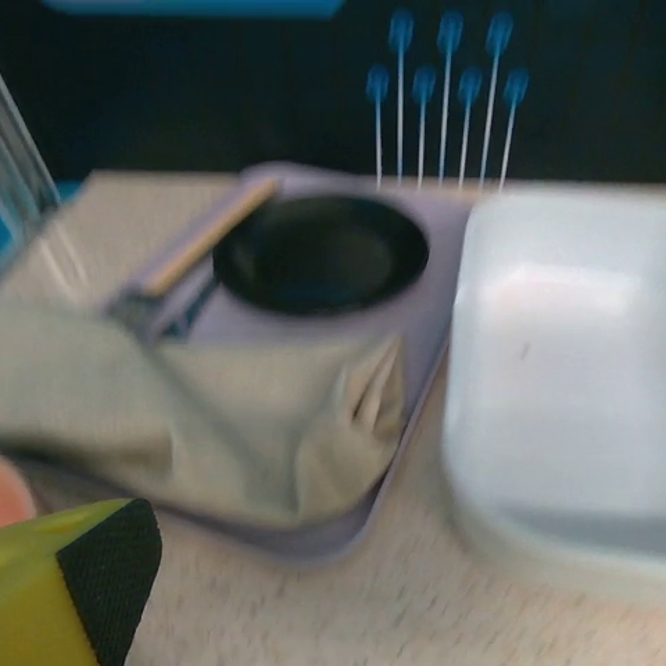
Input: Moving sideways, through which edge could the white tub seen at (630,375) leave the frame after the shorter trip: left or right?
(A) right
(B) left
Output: A
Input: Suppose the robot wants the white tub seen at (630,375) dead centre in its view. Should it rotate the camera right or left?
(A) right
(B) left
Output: A
